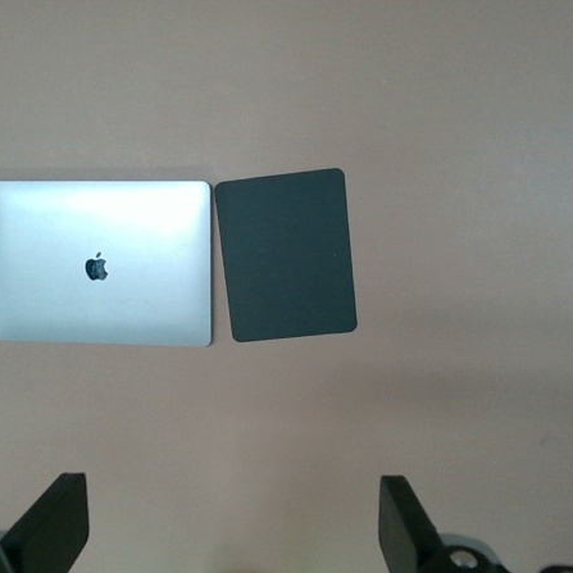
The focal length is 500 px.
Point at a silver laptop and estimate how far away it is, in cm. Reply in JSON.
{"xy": [94, 262], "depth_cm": 64.5}
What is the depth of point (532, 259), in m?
0.62
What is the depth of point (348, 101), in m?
0.60
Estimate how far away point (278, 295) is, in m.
0.65
